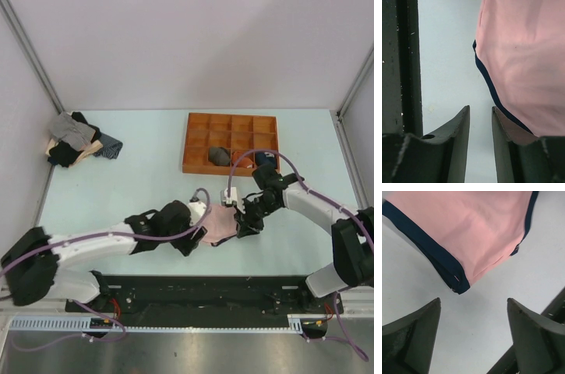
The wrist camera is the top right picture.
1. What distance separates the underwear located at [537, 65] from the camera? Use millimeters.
175
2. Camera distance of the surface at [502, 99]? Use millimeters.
195
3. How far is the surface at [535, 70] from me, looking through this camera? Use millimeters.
178
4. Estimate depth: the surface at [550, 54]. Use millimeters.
168
